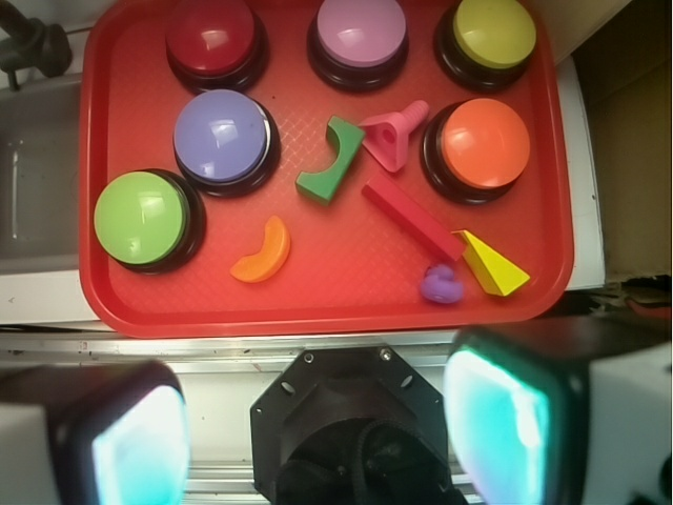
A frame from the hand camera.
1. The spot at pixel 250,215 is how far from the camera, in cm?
28.9cm
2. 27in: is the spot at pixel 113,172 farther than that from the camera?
No
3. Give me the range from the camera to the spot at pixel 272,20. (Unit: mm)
297mm
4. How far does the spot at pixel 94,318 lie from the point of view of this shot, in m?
0.290m
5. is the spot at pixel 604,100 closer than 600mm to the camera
Yes
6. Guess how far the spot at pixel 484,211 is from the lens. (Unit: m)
0.296m
